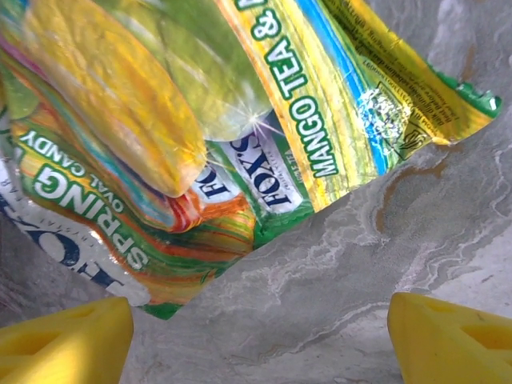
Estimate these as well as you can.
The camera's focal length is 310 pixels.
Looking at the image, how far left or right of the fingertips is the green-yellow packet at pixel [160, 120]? left 2.4 centimeters
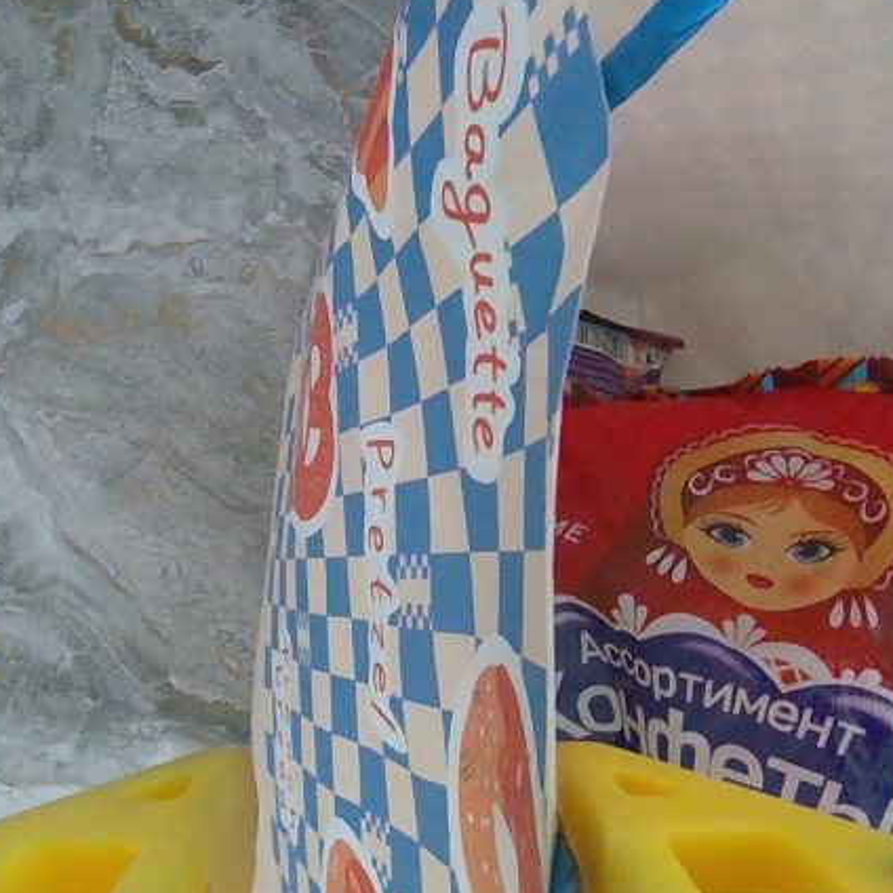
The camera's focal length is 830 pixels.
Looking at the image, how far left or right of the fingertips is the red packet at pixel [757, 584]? right 9.1 centimeters
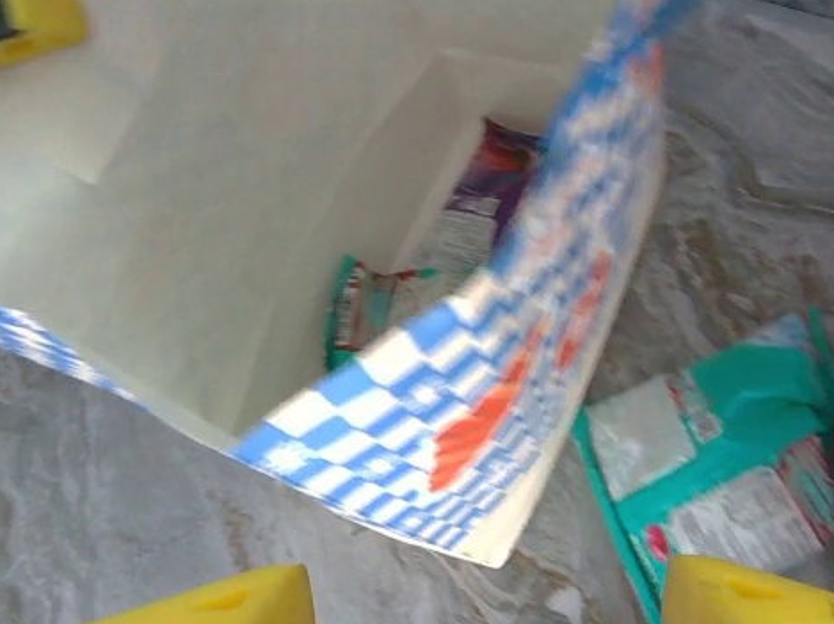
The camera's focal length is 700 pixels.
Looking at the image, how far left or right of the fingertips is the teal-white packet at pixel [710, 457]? right 11.3 centimeters
